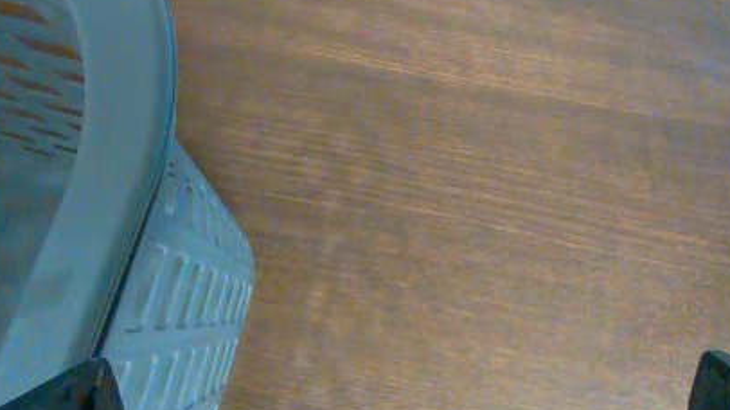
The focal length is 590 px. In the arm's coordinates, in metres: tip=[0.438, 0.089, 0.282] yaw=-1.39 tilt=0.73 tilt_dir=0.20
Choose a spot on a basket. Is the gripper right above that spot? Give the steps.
Basket: pixel (130, 74)
Going straight down, the gripper lands at: (415, 358)
Offset right in the image ≈ -0.062 m
Offset up in the image ≈ 0.065 m
Image right, in the arm's axes = (cos(yaw), sin(yaw)) = (cos(-1.39), sin(-1.39)) = (0.180, -0.984)
Image up, in the arm's axes = (-sin(yaw), cos(yaw)) = (0.984, 0.180)
Move = offset right * image right + offset up * image up = -0.062 * (0.180, -0.984) + 0.065 * (0.984, 0.180) = (0.053, 0.073) m
New position = tip + move = (0.438, 0.089) + (0.053, 0.073) = (0.491, 0.162) m
Distance to move = sqrt(0.053^2 + 0.073^2) = 0.090 m
Lined up (within 0.02 m)? 0.090 >= 0.02, so no
